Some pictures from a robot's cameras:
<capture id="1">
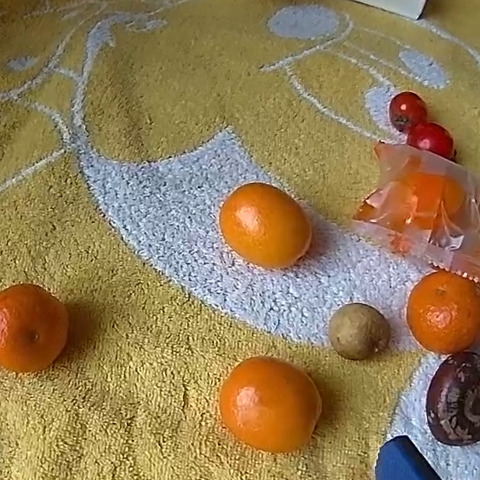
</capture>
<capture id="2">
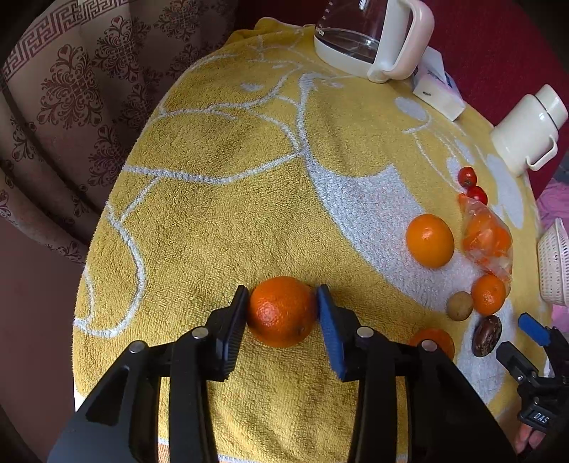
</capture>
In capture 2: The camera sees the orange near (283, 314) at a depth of 0.099 m.
